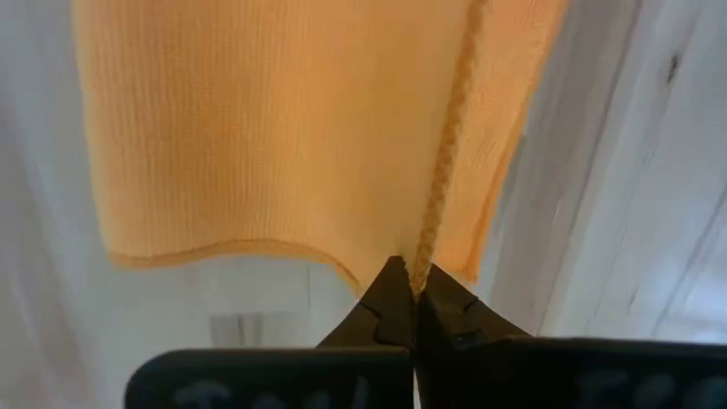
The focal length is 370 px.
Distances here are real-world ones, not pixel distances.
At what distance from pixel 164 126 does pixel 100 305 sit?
0.085m

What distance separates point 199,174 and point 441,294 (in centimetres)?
8.7

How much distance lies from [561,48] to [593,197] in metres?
0.068

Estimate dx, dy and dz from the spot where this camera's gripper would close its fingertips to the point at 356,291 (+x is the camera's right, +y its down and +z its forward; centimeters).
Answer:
(-1.4, 1.6, 4.0)

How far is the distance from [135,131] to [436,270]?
0.316 ft

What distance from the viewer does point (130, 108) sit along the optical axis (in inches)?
4.20

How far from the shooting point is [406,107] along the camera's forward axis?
121mm

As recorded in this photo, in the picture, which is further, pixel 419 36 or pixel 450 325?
pixel 419 36

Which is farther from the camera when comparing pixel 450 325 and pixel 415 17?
pixel 415 17

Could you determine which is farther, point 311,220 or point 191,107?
point 311,220

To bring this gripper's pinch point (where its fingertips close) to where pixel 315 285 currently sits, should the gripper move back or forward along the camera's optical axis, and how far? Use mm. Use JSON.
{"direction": "forward", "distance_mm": 44}

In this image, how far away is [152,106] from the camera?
0.108 metres

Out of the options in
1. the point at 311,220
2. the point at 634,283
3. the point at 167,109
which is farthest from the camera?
the point at 634,283

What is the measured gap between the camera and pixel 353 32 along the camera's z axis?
11.3 centimetres

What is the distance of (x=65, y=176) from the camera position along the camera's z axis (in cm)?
12.5

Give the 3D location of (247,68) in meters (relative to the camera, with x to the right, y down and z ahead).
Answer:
(-0.036, -0.042, 0.111)

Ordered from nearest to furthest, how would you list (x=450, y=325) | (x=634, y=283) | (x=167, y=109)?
(x=450, y=325)
(x=167, y=109)
(x=634, y=283)

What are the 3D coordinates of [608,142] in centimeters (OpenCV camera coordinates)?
(10.2, -2.7, 15.3)

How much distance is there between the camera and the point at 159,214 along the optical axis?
12.0 centimetres

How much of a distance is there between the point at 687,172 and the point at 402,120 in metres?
0.142

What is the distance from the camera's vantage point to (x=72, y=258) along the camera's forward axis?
136mm

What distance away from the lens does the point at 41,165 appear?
0.122 metres

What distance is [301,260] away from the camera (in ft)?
0.481

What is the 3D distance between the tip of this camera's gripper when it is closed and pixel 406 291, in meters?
0.028

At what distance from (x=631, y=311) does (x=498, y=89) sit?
0.156 m

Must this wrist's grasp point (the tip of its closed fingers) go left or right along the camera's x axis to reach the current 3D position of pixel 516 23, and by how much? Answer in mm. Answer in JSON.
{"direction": "right", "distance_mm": 39}

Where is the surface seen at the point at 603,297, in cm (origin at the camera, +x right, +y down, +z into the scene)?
(12.3, 4.7, 18.9)
